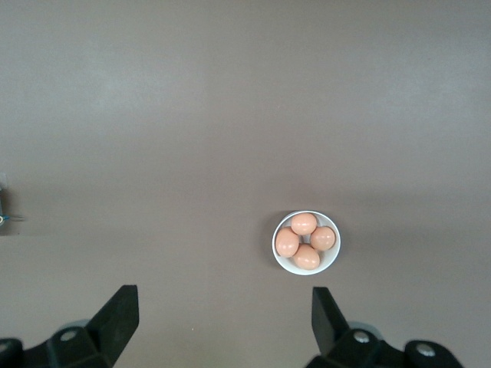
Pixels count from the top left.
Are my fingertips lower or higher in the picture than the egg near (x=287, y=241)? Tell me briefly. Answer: In the picture, the fingertips appear lower than the egg near (x=287, y=241).
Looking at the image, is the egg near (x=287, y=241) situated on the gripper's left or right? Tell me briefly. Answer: Should be right.
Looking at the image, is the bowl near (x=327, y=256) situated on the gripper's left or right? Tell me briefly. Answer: Should be right.
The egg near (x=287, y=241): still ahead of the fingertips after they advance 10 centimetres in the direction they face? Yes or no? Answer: yes
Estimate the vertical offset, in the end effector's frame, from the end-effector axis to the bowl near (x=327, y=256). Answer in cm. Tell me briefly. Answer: Go 11.0 centimetres down.
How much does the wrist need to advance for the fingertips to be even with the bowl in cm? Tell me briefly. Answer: 35.5 centimetres ahead.
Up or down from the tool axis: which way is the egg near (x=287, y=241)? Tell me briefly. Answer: You'd move down.
